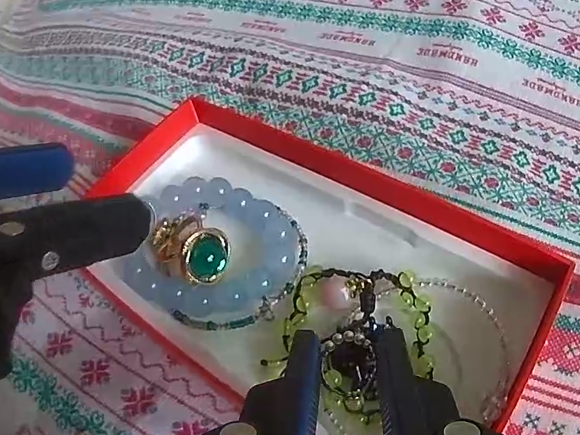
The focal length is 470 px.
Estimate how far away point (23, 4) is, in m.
0.501
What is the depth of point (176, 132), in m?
0.204
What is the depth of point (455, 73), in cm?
27.3
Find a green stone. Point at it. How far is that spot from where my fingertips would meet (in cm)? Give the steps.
Where the fingertips would meet: pixel (353, 353), depth ≈ 12.9 cm
Green stone: pixel (209, 251), depth ≈ 16.5 cm
Forward = object depth - fingertip depth = 16.5 - 12.9 = 3.6 cm
Right of the fingertips ≈ -5.2 cm
Down from the fingertips ≈ -2.7 cm
Total distance = √(forward² + right² + down²) = √(3.6² + (-5.2)² + (-2.7)²) = 6.9 cm
